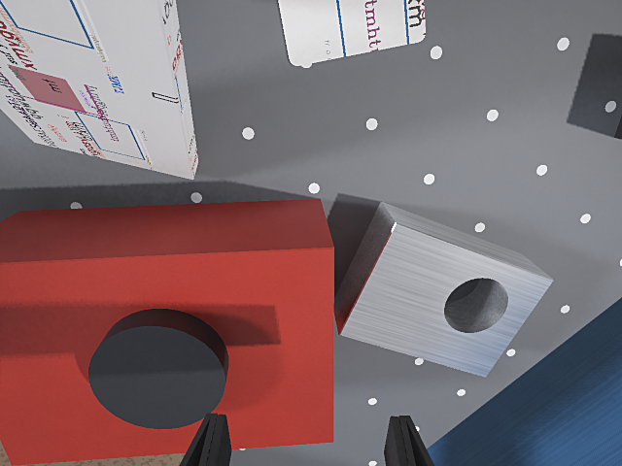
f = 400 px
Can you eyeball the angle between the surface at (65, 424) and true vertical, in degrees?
90

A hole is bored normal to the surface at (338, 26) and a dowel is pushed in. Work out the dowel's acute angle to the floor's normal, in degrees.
0

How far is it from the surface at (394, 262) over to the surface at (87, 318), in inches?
4.5

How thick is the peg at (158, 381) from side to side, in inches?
1.8

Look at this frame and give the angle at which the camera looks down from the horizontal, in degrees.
67

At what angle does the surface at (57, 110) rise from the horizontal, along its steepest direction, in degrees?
53

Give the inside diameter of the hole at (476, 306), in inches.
1.1

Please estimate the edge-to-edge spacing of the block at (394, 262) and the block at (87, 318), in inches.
0.2

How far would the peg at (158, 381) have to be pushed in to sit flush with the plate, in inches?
0.4

